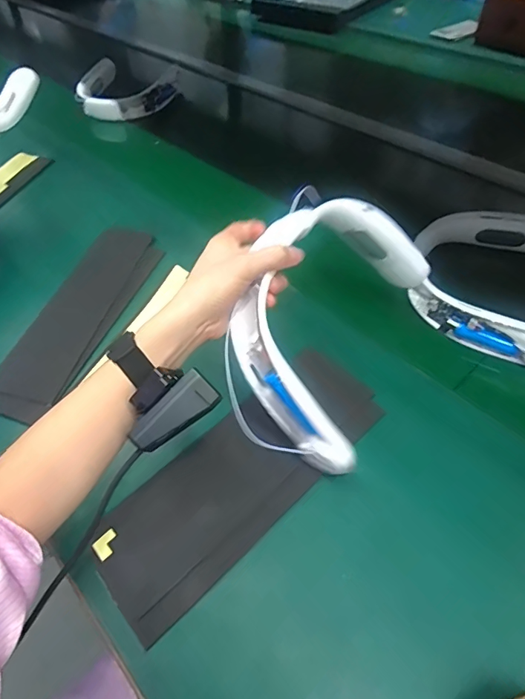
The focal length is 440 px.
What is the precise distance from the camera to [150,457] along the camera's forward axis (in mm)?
431

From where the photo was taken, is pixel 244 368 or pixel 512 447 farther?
pixel 512 447

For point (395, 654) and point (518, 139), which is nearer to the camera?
point (395, 654)

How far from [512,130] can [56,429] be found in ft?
4.74

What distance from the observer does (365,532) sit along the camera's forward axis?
395 mm

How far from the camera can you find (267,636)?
0.35 meters

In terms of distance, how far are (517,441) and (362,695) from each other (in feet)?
0.83

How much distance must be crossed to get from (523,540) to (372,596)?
133 millimetres

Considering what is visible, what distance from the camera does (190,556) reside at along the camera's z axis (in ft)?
1.21

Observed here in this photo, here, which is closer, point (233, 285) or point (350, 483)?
point (233, 285)

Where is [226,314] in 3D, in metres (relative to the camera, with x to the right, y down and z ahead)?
(-0.029, -0.028, 0.346)

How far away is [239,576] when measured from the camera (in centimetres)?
36.7

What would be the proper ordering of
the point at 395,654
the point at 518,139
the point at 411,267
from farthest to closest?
the point at 518,139, the point at 411,267, the point at 395,654

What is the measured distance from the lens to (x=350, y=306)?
1.595 feet

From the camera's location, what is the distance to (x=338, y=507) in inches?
15.80

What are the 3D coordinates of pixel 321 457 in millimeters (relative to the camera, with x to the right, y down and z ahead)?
(49, 92, 385)

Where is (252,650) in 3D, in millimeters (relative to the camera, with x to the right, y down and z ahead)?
(-8, 227, 342)

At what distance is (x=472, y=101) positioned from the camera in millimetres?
1294

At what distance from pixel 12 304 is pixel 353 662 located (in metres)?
0.53

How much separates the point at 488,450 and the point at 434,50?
0.98 m

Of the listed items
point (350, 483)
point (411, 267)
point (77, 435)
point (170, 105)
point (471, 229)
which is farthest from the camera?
point (170, 105)

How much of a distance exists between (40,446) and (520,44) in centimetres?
115.0

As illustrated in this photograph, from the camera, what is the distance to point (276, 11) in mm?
1172
